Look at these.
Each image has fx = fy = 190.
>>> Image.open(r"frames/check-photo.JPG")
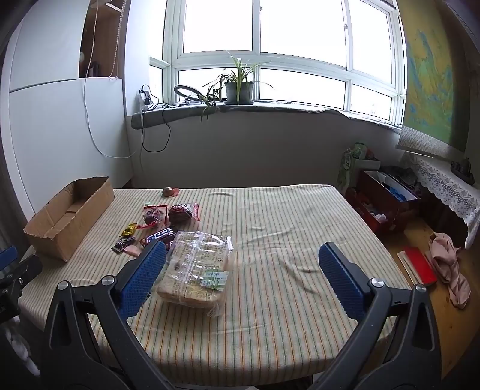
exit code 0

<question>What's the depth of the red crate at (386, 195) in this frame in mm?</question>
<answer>595</answer>
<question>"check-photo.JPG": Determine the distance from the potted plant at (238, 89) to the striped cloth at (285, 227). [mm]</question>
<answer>644</answer>
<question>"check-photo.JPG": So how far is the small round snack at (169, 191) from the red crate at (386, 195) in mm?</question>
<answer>809</answer>
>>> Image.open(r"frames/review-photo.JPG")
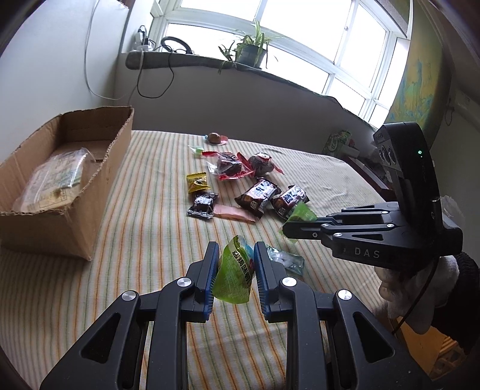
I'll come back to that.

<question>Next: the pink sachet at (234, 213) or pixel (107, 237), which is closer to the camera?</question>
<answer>pixel (107, 237)</answer>
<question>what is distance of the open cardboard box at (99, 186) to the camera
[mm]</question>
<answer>128</answer>
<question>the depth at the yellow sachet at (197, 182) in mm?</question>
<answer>229</answer>
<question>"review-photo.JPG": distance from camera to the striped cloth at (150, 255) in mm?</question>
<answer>143</answer>
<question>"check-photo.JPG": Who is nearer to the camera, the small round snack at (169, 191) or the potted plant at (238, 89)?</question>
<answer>small round snack</answer>
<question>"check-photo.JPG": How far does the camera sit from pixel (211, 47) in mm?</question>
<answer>1193</answer>
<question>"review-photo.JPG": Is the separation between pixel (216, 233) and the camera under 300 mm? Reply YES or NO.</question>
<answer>YES</answer>
